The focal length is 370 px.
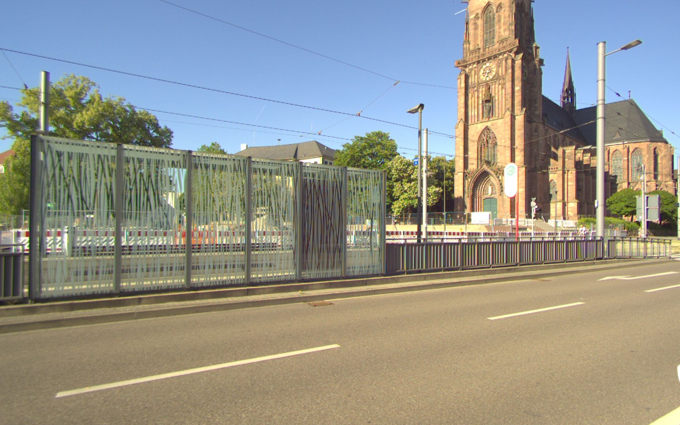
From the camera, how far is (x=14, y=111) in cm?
4649

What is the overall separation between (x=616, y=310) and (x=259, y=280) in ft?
22.8

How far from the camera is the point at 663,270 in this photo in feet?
42.1

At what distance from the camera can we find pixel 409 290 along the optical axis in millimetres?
8911

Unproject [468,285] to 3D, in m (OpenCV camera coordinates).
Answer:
(3.36, 1.83, 9.77)

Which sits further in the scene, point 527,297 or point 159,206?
point 527,297

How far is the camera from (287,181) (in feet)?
27.6

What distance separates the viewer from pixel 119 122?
53.6 metres

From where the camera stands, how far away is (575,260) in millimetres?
14417

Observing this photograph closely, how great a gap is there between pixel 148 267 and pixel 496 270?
9.89m

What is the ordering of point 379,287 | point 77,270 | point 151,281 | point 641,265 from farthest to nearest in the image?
point 641,265 > point 379,287 > point 151,281 > point 77,270

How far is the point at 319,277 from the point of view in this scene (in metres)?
8.82

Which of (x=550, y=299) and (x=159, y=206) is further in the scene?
(x=550, y=299)

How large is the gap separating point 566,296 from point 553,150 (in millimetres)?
79680

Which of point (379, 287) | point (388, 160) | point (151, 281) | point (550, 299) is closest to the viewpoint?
point (151, 281)

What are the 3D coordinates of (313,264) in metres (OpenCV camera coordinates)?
(-0.64, 1.18, 8.73)

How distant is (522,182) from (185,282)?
68643 mm

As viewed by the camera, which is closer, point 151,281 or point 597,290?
point 151,281

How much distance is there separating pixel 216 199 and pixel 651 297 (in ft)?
30.6

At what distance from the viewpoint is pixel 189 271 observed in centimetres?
731

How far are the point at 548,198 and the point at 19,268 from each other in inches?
3131

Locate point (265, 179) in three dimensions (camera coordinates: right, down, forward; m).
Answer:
(-1.64, -0.70, 8.09)

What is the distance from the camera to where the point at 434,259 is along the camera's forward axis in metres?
10.7
